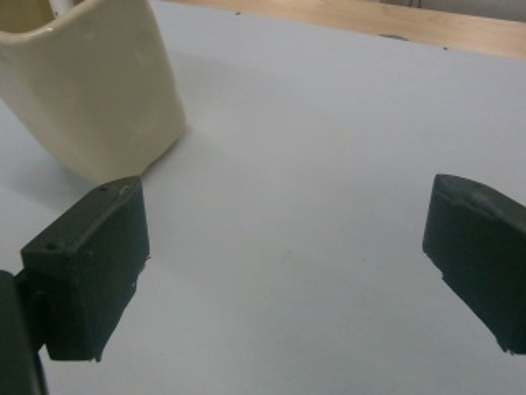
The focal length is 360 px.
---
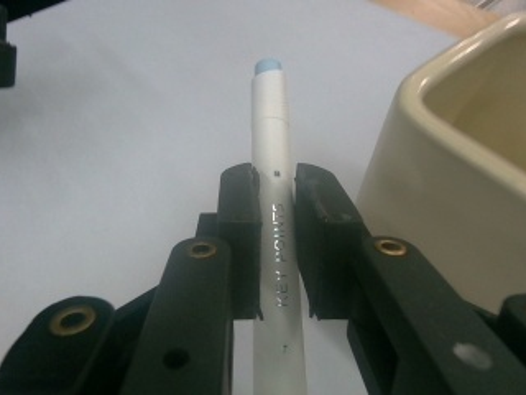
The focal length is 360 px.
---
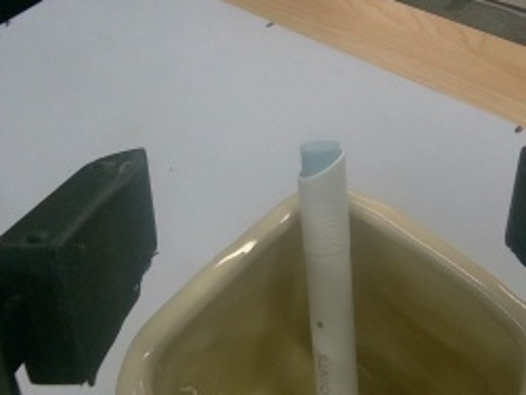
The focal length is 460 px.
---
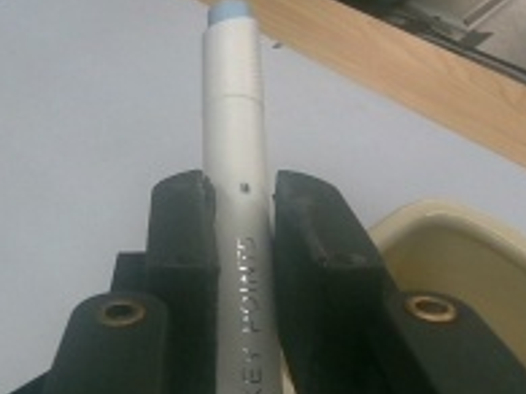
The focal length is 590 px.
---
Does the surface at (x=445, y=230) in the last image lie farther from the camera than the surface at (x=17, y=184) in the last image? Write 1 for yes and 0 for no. 0
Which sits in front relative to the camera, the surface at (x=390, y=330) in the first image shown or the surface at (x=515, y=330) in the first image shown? The surface at (x=515, y=330) in the first image shown.
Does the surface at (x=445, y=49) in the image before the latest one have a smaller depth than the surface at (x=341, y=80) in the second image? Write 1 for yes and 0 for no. 0
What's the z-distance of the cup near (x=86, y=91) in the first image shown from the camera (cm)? 18.0 cm.
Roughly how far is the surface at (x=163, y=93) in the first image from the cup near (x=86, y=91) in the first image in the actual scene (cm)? 5.2 cm.
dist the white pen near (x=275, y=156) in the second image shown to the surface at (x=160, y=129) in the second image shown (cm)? 16.3 cm.
